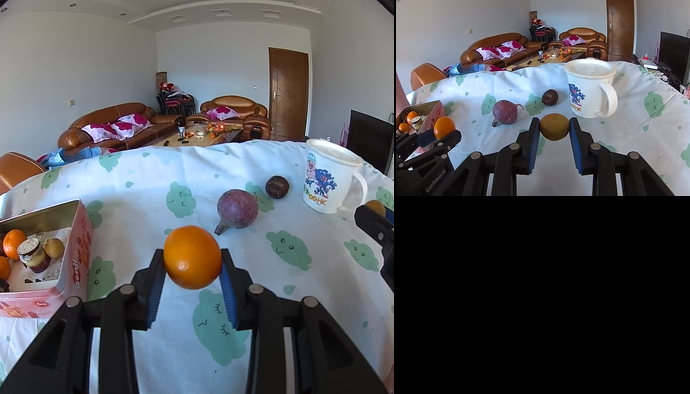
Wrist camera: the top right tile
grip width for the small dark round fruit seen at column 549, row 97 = 1.5 inches
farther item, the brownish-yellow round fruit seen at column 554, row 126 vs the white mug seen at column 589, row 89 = The white mug
